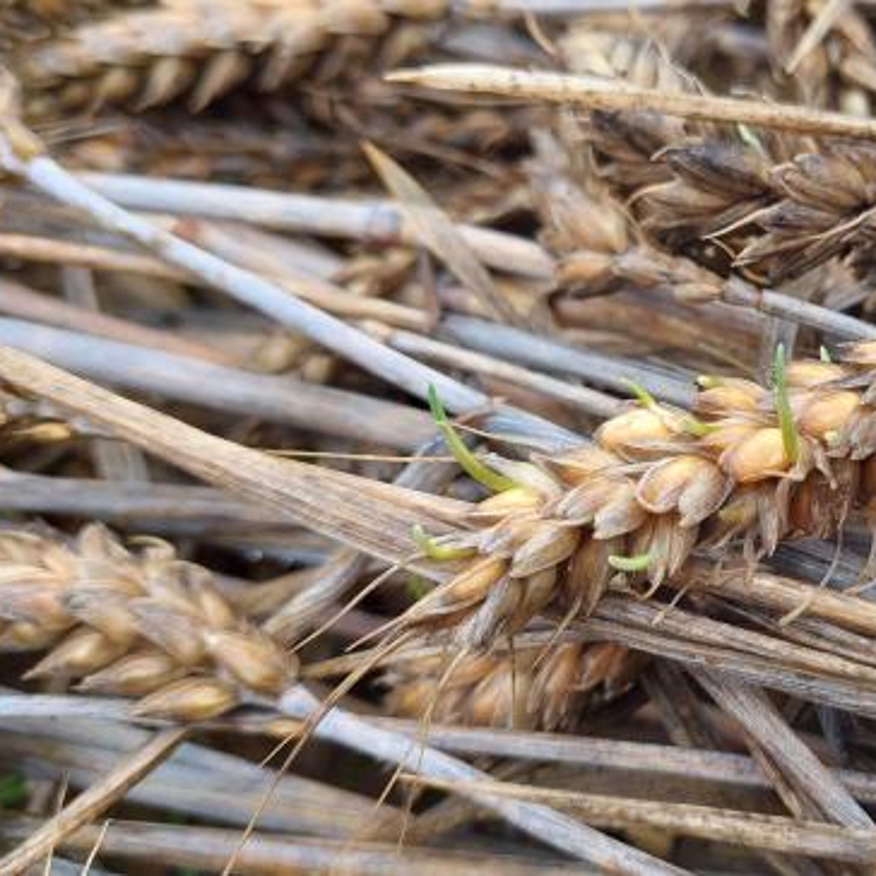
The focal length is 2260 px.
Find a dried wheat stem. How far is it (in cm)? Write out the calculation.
Position in the image: (309, 217)
Endpoints: (78, 174), (549, 256)
Apparent size = sqrt((549 - 78)**2 + (256 - 174)**2) = 478 px
Physical size ~ 6.8 cm
Distance = focal length * physical size / apparent size = 2260 * 6.8 / 478 = 32.2 cm
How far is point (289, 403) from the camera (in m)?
0.306
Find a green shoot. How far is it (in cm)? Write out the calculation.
Position in the image: (785, 407)
Endpoints: (778, 347), (790, 463)
Apparent size = sqrt((790 - 778)**2 + (463 - 347)**2) = 117 px
Physical size ~ 1.2 cm
Distance = focal length * physical size / apparent size = 2260 * 1.2 / 117 = 23.2 cm
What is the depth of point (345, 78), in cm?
33.5
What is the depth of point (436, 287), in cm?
31.6
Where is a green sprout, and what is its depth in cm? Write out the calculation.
Position in the image: (465, 451)
Endpoints: (429, 388), (499, 492)
Apparent size = sqrt((499 - 429)**2 + (492 - 388)**2) = 125 px
Physical size ~ 1.3 cm
Distance = focal length * physical size / apparent size = 2260 * 1.3 / 125 = 23.5 cm
